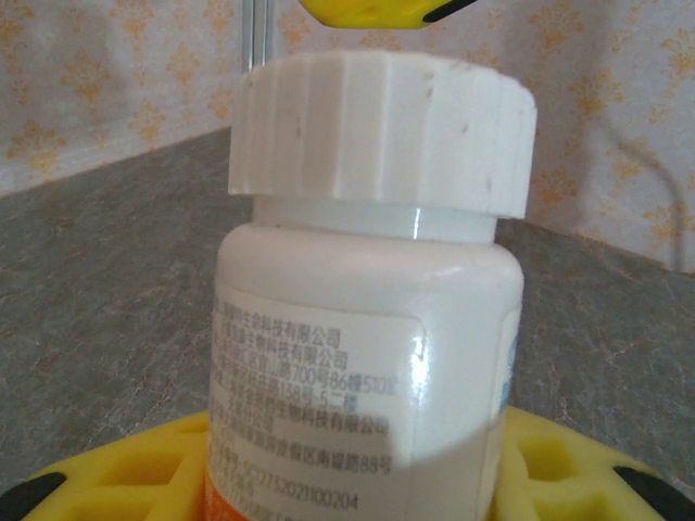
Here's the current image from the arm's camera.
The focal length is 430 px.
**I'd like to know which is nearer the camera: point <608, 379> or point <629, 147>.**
Point <608, 379>.

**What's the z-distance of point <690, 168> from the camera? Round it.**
Its depth is about 50 cm.

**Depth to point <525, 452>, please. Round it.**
Maybe 7 cm.

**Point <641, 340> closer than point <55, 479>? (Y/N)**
N

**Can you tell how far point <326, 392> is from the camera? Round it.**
Around 5 cm.

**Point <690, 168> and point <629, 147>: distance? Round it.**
About 7 cm, straight-line.

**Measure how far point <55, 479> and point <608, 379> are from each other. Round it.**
37 cm

